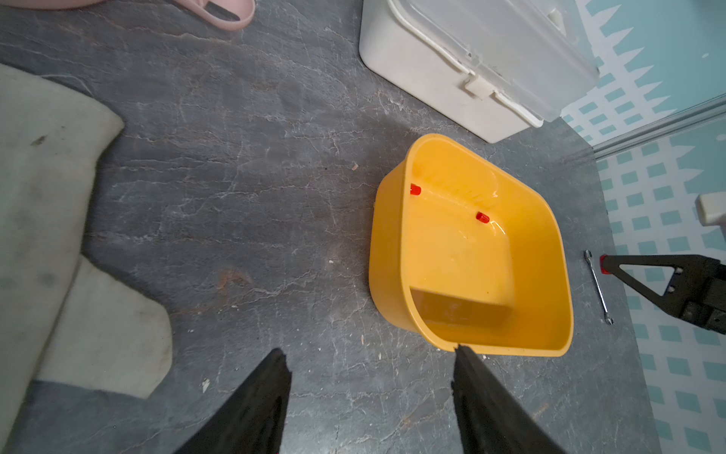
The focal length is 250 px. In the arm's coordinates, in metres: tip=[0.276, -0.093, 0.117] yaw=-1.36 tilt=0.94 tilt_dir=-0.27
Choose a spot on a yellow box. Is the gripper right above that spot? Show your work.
Yellow box: pixel (467, 279)
Where the gripper would land: (287, 340)
Gap right in the image: about 0.200 m
Gap up in the image: about 0.049 m
Image right, in the arm's axes = (cos(yaw), sin(yaw)) = (cos(-1.36), sin(-1.36)) = (0.209, -0.978)
Image up, in the arm's axes = (-sin(yaw), cos(yaw)) = (0.978, 0.209)
Move = gap right * image right + gap up * image up = 0.200 * (0.209, -0.978) + 0.049 * (0.978, 0.209) = (0.090, -0.185) m
Target = tip + move = (0.276, -0.093) + (0.090, -0.185) = (0.366, -0.278) m
Distance to move = sqrt(0.090^2 + (-0.185)^2) = 0.206 m
Lined up (within 0.02 m)? 0.206 >= 0.02, so no
